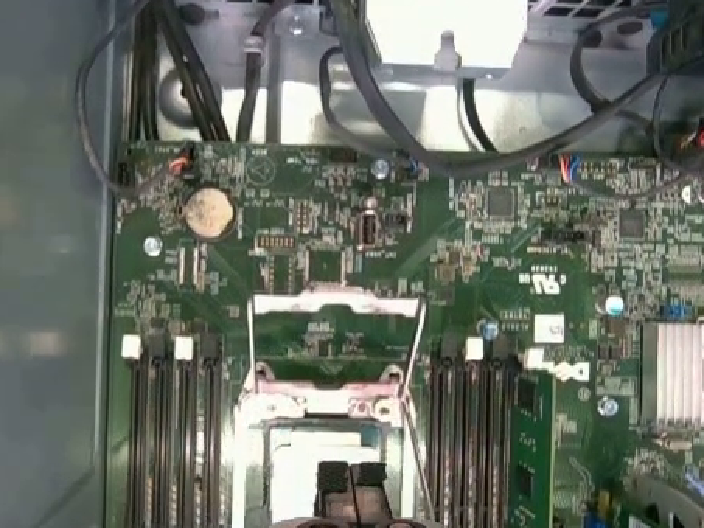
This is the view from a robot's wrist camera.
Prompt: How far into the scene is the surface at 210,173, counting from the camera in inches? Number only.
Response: 10.0

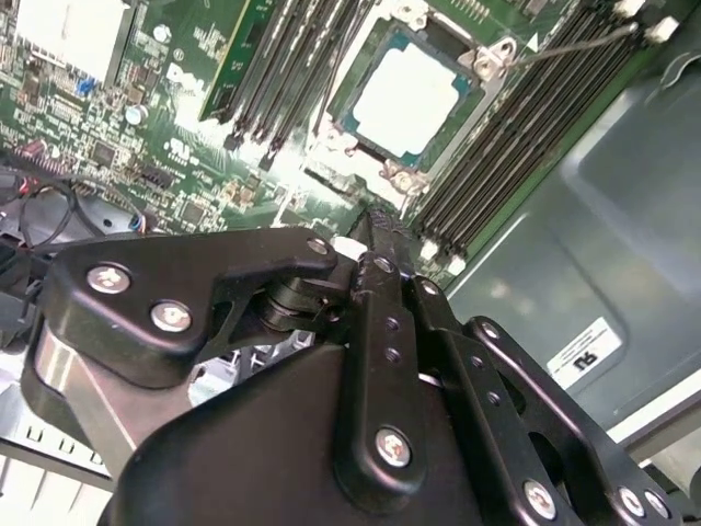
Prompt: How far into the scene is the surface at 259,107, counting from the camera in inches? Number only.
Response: 8.9

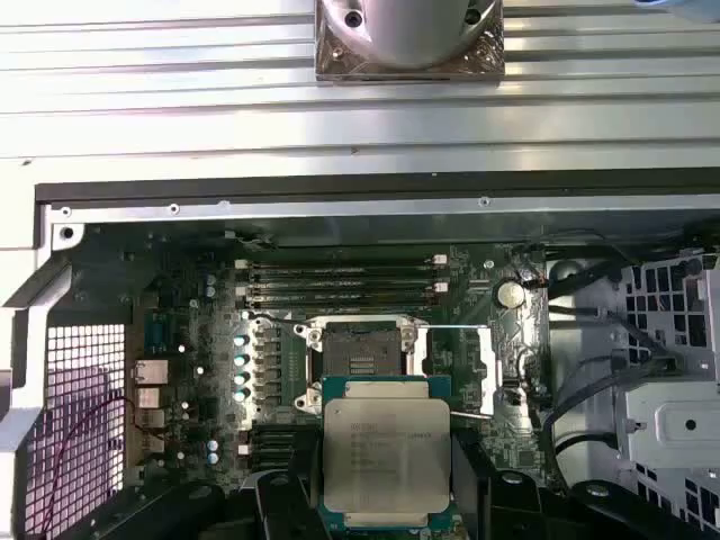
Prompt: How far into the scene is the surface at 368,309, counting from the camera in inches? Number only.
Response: 13.4

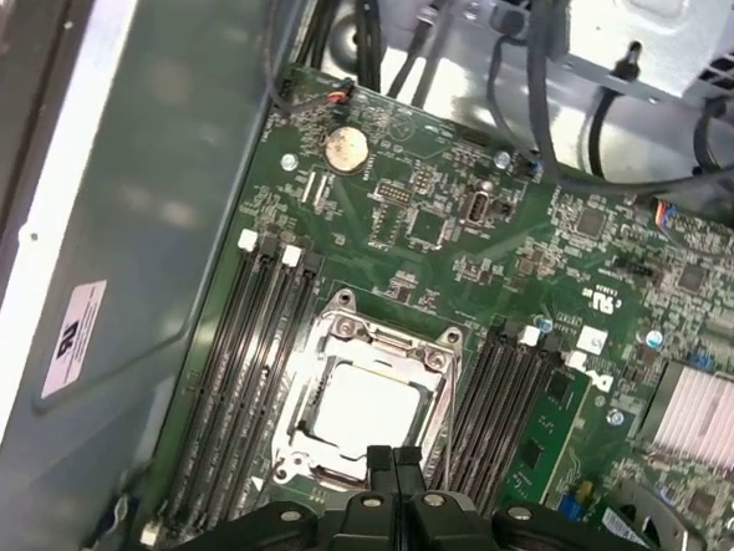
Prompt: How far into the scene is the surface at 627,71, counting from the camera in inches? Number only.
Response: 6.0

